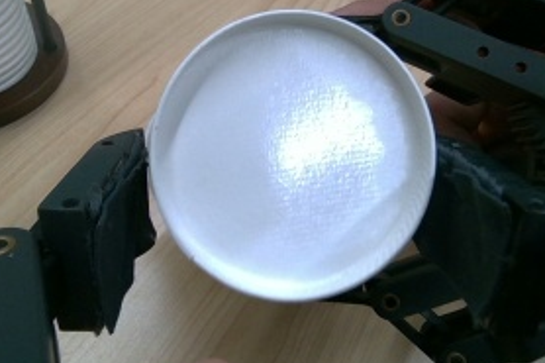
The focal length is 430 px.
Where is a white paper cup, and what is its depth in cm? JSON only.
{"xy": [291, 134], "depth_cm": 9.2}
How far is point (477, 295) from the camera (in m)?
0.076
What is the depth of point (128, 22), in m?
0.288
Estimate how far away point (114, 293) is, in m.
0.081
